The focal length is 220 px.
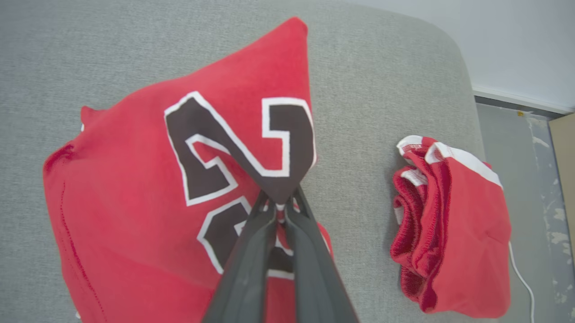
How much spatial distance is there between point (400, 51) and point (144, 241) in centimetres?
35.3

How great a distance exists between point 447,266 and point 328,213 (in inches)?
4.37

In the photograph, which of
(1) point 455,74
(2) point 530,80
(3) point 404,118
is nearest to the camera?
(3) point 404,118

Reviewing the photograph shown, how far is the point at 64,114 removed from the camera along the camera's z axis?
19.2 centimetres

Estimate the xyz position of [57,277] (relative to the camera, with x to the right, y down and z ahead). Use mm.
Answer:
(-193, 83, 174)

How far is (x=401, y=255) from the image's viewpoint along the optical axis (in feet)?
0.656

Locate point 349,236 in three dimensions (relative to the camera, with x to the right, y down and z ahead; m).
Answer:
(0.061, 0.058, 0.217)

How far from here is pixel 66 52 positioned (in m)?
0.205

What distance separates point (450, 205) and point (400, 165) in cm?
6.7

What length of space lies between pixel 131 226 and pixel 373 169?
0.755 feet

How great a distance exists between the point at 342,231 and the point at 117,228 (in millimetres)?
199

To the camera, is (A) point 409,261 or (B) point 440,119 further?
(B) point 440,119

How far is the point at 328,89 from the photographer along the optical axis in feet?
0.795

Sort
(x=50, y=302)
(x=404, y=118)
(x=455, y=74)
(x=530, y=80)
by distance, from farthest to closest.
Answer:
1. (x=530, y=80)
2. (x=455, y=74)
3. (x=404, y=118)
4. (x=50, y=302)

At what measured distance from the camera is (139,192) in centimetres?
17.9

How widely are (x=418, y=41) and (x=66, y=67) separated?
16.10 inches

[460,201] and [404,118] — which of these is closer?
[460,201]

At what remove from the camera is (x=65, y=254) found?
17.2 cm

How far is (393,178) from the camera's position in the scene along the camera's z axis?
0.217 meters

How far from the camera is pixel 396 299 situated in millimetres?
219

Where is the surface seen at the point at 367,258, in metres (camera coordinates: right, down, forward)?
(0.079, 0.080, 0.218)

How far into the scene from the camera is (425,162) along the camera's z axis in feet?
0.694

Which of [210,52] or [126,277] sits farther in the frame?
[210,52]
